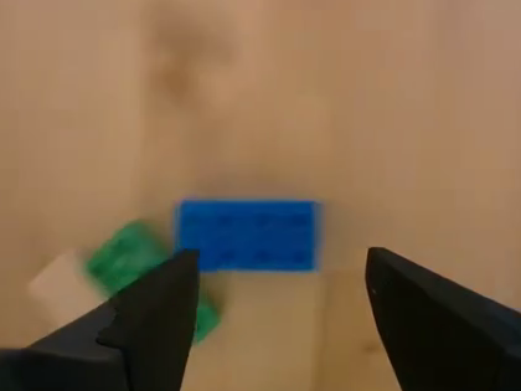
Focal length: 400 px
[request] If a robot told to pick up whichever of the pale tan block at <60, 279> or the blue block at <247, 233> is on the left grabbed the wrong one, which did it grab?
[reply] the blue block
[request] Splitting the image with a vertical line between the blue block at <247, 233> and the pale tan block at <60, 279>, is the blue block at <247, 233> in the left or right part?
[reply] right
